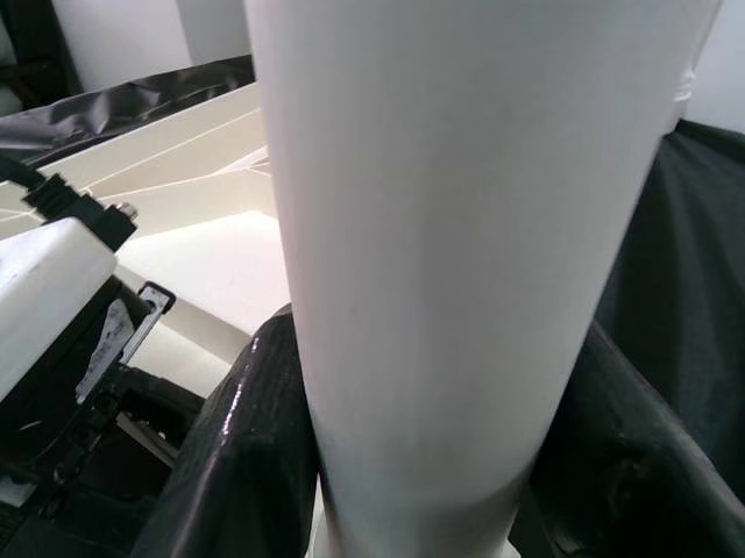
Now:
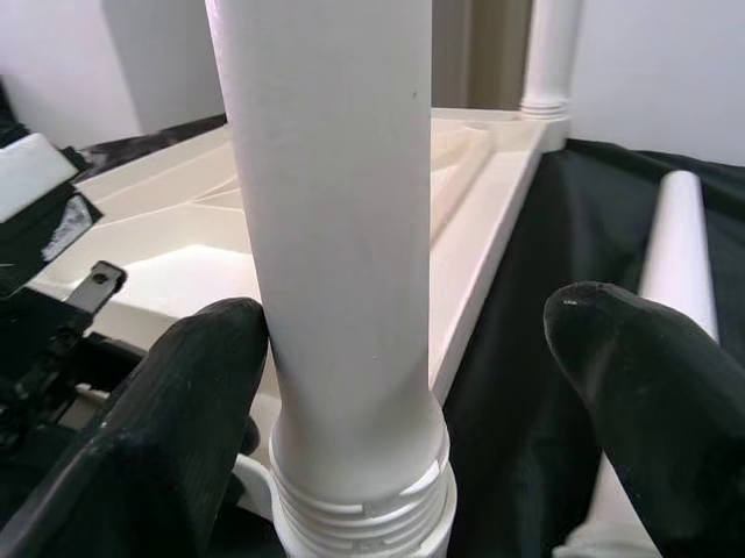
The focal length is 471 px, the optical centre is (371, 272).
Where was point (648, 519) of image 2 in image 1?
on the gripper
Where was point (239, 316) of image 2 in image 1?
on the gripper
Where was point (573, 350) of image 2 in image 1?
on the gripper
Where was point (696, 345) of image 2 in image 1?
on the gripper
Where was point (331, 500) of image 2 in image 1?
out of view
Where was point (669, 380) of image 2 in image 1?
on the gripper
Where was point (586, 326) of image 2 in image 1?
on the gripper
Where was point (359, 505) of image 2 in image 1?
out of view
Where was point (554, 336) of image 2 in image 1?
on the gripper
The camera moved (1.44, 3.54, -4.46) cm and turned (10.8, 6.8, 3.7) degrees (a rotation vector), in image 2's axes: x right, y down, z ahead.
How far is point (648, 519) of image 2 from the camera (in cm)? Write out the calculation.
Match in image 1: it moves with the camera, so can't triangulate
Depth by eye ≈ 6.9 cm
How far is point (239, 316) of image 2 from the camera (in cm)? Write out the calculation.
Match in image 1: it moves with the camera, so can't triangulate
Depth by eye ≈ 8.4 cm
